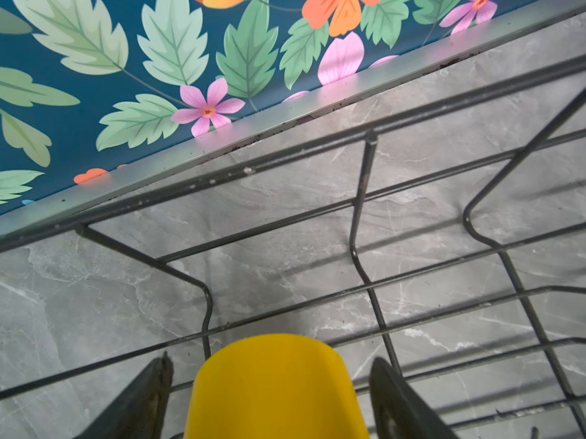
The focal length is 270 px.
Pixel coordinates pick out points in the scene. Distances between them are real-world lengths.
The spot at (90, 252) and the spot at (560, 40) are 16.2in apart.
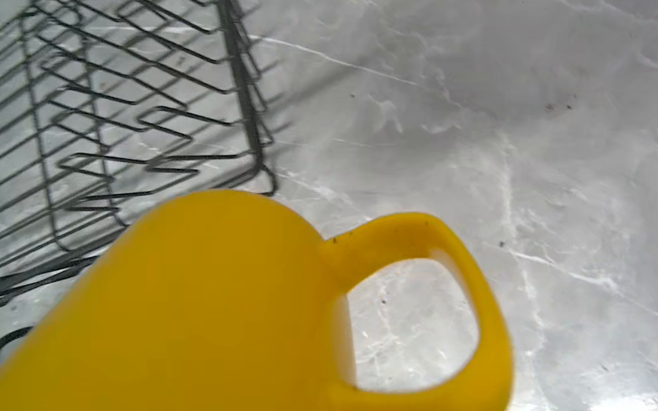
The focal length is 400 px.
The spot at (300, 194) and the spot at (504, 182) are 5.8in apart.
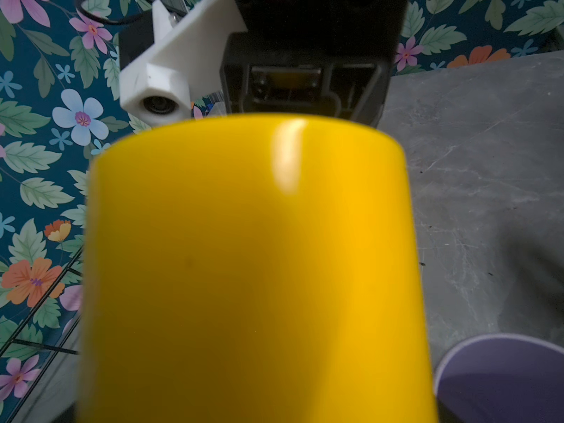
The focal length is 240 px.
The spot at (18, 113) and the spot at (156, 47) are 15.7in apart.
